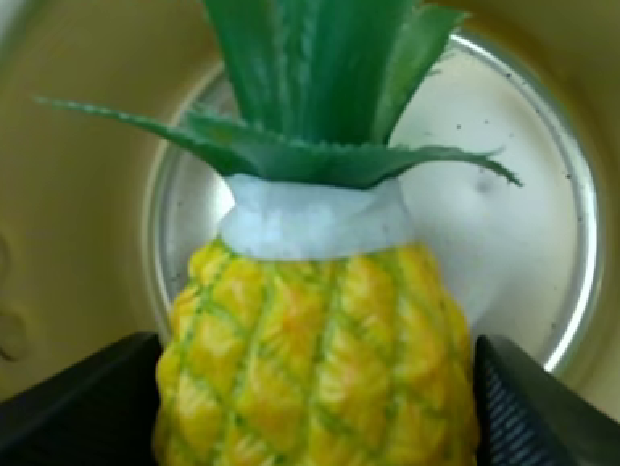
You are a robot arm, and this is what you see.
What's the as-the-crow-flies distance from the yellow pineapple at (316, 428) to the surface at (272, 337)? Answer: 1.4 centimeters
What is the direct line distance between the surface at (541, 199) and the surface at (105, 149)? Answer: 11.1 centimeters
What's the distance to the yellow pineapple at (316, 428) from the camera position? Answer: 9.0 centimeters
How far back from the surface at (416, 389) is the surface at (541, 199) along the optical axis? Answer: 6.8 centimeters
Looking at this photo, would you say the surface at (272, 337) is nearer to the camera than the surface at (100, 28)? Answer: yes
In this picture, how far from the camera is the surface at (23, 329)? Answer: 12.8 centimeters
